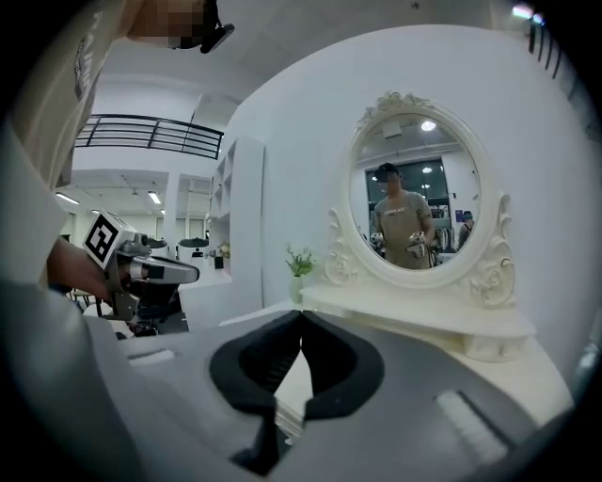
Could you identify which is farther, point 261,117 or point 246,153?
point 261,117

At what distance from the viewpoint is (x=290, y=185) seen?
884mm

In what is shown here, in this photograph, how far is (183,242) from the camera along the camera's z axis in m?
1.962

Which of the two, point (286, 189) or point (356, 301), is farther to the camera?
point (286, 189)

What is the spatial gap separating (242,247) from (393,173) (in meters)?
1.069

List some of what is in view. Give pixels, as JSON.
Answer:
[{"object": "mirror", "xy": [418, 203]}]

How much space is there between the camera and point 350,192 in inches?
22.28

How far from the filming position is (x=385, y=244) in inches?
18.94

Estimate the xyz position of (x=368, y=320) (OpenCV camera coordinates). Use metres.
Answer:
(0.215, 0.259, 0.390)

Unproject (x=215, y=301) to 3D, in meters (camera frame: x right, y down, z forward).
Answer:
(-0.639, 0.472, 0.928)

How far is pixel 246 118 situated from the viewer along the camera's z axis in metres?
1.727

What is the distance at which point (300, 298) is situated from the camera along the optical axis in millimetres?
635

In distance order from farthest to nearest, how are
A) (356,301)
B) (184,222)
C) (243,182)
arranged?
1. (184,222)
2. (243,182)
3. (356,301)

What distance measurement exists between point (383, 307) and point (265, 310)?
1.581ft

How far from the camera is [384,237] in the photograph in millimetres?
485

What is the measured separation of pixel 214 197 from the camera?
1.514 metres

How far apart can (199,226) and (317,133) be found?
149.20 inches

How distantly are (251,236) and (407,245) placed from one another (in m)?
1.044
